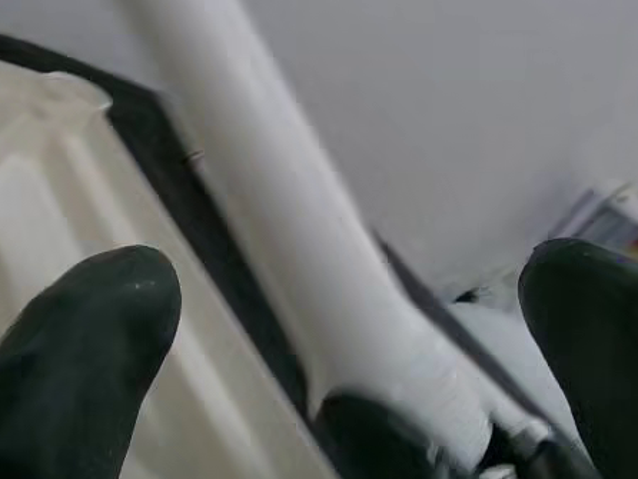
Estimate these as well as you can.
[INFO] viewer distance to the spot at pixel (x=565, y=359): 8.9 centimeters.
[INFO] more distant: the spot at pixel (x=119, y=152) or the spot at pixel (x=459, y=369): The spot at pixel (x=119, y=152).
[INFO] camera depth of the spot at pixel (x=50, y=170): 37.8 centimeters.
